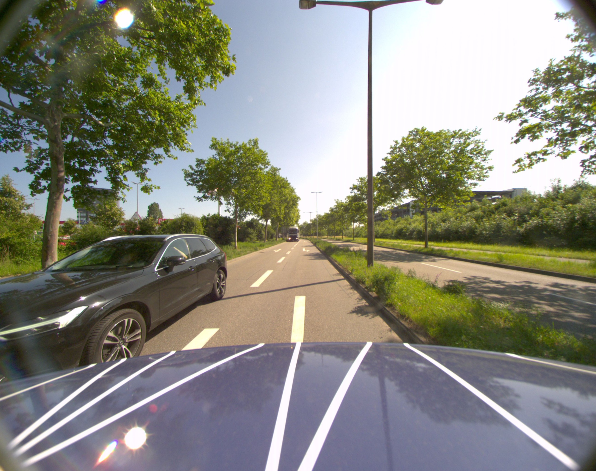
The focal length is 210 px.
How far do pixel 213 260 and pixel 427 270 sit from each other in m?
9.49

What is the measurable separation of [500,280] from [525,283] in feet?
2.07

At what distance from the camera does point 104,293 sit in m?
2.35

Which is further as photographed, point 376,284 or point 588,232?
point 588,232

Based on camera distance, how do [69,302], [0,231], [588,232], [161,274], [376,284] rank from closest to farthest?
[69,302] → [161,274] → [376,284] → [0,231] → [588,232]

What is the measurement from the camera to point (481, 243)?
25.2m

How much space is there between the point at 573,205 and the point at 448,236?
14.7m

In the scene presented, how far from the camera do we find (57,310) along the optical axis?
2.03 meters

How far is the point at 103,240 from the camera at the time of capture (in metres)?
14.5

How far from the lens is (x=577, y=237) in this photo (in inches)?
662

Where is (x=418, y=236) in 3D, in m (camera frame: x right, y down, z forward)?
(22.79, -0.31, 39.96)

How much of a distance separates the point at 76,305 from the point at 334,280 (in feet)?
21.5

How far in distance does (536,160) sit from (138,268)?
1515 centimetres

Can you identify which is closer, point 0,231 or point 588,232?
point 0,231

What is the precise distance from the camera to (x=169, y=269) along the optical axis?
127 inches

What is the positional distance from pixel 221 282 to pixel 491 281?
9.45 meters

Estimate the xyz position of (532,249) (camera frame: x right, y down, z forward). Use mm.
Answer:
(20524, 1012, 18406)

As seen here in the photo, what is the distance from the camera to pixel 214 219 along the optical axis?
33.0m

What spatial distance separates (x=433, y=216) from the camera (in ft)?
147

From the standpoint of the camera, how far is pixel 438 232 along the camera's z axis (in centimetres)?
3423

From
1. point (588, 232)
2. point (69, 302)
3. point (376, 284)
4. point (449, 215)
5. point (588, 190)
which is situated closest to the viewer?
point (69, 302)

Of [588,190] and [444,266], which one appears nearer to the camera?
[444,266]

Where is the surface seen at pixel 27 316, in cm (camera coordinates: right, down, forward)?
(-245, 71, 189)
